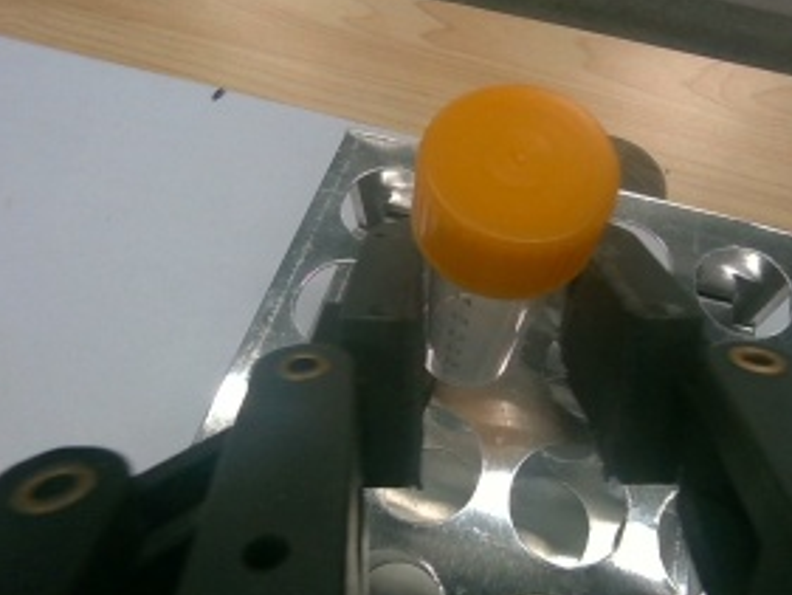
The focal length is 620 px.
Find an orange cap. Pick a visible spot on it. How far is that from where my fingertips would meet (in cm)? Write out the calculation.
Where the fingertips would meet: pixel (499, 312), depth ≈ 11.2 cm
Orange cap: pixel (520, 173), depth ≈ 5.6 cm
Ahead = object depth - fingertip depth = 5.6 - 11.2 = -5.6 cm
Right of the fingertips ≈ -0.2 cm
Down from the fingertips ≈ -1.6 cm
Straight-line distance = √(ahead² + right² + down²) = √((-5.6)² + (-0.2)² + (-1.6)²) = 5.8 cm
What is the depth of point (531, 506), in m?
0.096
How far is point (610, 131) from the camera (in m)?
0.256
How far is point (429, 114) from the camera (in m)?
0.261
